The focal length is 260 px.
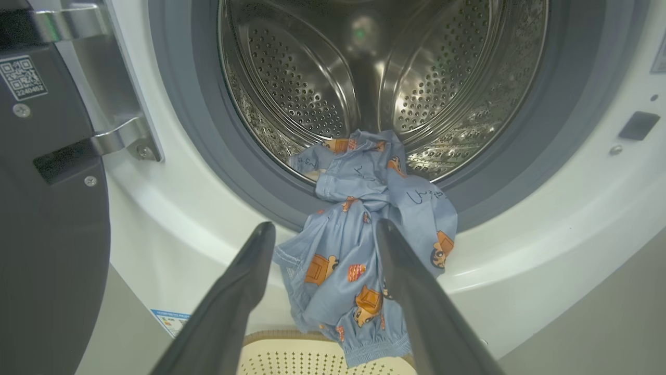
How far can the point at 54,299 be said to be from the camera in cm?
16.1

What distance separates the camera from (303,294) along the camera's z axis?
0.904ft

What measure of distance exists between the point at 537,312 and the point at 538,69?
0.294 m

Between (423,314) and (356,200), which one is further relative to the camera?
(356,200)

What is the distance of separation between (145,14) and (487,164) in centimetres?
30.1

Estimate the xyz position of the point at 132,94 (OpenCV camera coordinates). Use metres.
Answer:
(-0.144, -0.064, 0.178)

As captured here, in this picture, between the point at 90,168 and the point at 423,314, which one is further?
the point at 90,168

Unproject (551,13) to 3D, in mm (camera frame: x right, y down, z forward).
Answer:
(163, -126, 177)

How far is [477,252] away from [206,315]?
11.25 inches

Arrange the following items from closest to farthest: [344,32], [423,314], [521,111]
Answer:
[423,314]
[521,111]
[344,32]

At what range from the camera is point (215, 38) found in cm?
18.4

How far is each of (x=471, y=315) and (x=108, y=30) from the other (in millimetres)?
447

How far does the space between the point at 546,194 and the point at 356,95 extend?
1.234 ft

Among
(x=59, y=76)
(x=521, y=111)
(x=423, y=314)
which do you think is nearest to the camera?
(x=423, y=314)

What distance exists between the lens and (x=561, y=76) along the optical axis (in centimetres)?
18.3

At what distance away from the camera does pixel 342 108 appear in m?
0.522

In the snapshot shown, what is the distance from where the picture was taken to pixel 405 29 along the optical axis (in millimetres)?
437

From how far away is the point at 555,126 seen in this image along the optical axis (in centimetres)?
19.1

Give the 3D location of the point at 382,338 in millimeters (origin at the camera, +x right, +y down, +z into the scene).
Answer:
(52, 160, 260)

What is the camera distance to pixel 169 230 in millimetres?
248

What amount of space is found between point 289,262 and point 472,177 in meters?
0.207

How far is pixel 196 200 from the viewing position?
0.799 feet
